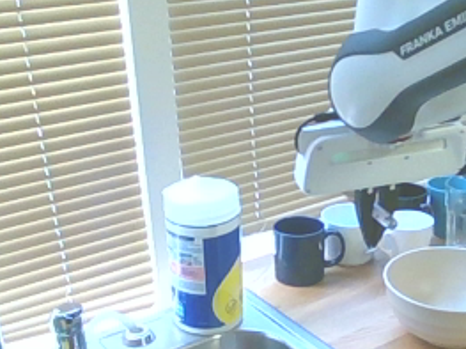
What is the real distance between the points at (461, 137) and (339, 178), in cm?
14.4
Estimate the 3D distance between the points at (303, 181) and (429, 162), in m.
0.151
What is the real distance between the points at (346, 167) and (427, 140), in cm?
9.8
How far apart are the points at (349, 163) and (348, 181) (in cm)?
2.3
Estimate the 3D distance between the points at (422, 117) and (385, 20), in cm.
12.6
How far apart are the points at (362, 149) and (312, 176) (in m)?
0.062
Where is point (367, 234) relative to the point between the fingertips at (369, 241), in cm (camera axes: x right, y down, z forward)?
-0.7, -0.9, -2.3
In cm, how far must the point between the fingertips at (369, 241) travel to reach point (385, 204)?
6.5
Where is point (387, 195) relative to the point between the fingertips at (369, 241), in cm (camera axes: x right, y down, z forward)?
1.0, -5.5, -5.3
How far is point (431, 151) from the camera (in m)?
0.799
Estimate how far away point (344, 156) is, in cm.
78.1
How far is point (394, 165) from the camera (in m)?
0.800
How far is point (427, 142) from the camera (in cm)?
79.4
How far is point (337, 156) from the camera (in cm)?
77.9
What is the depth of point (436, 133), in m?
0.774
